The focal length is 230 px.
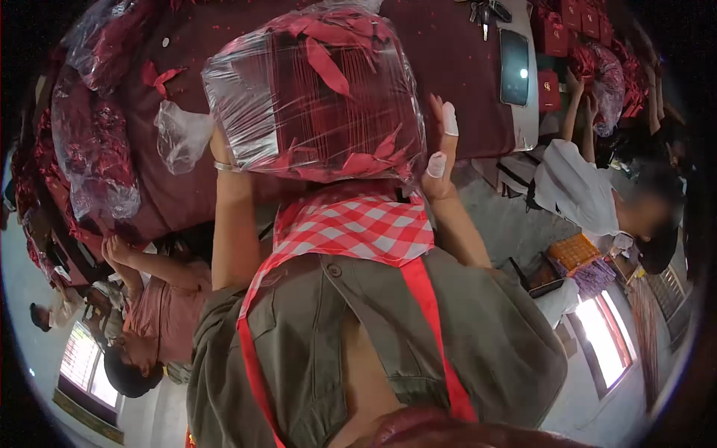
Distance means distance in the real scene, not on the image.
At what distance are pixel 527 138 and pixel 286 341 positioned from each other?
579 mm

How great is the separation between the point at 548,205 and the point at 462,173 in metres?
0.69

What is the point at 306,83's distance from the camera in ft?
0.65

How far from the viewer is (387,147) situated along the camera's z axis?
257 mm

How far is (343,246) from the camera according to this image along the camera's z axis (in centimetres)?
18.1

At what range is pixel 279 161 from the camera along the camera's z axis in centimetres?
25.1

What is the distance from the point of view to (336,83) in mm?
201

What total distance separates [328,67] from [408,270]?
209 millimetres

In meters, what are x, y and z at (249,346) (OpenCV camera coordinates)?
(-0.084, 0.097, 0.156)

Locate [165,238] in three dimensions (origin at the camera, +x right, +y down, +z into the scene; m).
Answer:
(-0.786, 0.045, 0.731)

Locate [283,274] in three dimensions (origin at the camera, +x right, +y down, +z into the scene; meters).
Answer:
(-0.059, 0.040, 0.191)

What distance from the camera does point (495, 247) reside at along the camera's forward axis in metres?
1.71

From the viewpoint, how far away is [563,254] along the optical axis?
1482 mm

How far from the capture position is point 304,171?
0.895ft

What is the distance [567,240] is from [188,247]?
2.84 meters

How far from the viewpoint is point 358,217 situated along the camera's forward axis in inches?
9.56
